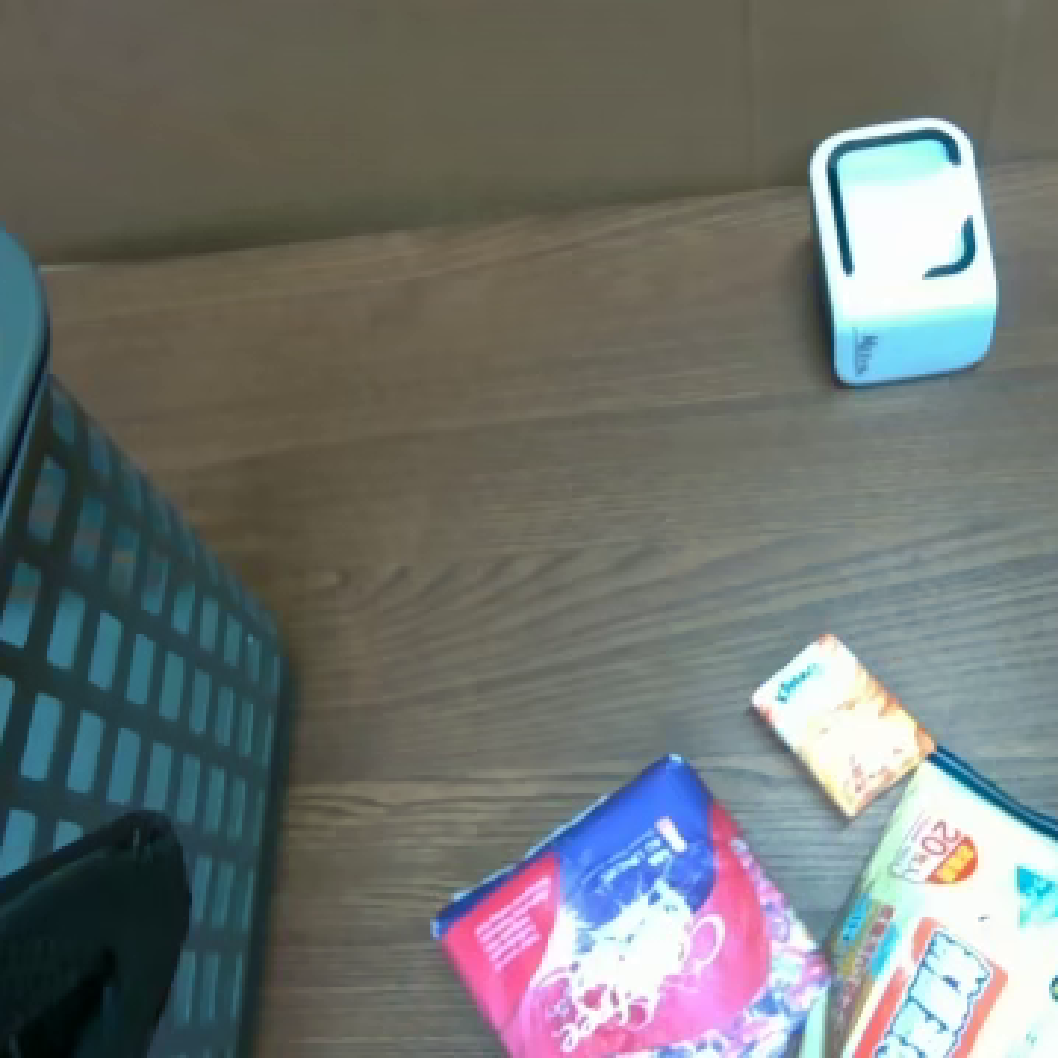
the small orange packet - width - 5.2 centimeters
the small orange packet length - 7.4 centimeters
